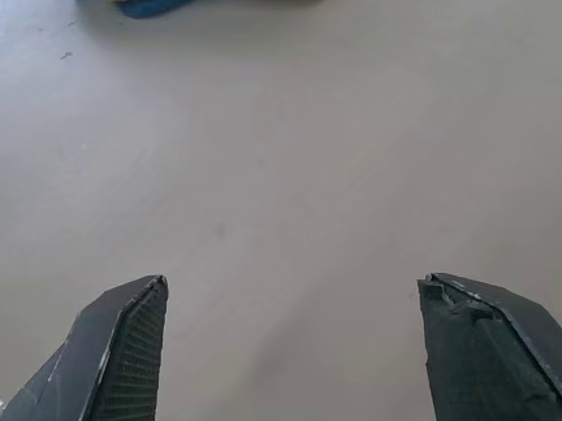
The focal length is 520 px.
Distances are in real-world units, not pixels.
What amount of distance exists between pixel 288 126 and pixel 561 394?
0.658 ft

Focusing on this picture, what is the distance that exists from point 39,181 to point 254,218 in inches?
5.11

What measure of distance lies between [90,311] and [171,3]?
301mm

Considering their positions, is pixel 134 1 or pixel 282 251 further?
pixel 134 1

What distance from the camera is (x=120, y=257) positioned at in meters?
0.222

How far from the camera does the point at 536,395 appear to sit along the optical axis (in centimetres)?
6.3

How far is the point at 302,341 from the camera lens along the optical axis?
173 mm

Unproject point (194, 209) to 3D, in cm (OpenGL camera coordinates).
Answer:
(-3.9, 0.0, -23.0)

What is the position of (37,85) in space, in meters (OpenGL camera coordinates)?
(-0.160, 0.082, -0.328)

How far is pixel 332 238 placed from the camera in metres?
0.203

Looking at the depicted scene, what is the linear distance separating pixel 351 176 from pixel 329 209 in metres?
0.020

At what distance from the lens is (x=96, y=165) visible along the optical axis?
10.39 inches

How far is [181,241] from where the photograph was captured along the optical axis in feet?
0.722

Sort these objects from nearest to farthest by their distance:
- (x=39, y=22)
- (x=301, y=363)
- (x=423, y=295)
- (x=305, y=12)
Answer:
(x=423, y=295)
(x=301, y=363)
(x=305, y=12)
(x=39, y=22)

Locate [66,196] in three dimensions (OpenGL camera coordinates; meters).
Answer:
(-0.109, 0.007, -0.255)

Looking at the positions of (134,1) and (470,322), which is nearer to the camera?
(470,322)

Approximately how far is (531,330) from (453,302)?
0.016 meters

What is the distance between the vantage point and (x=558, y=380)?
0.209 ft

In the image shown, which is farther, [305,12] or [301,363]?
[305,12]

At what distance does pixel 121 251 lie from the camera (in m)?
0.224

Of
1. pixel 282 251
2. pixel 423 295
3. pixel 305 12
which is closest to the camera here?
pixel 423 295

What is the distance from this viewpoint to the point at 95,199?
9.78 inches

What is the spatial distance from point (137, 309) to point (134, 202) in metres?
0.172
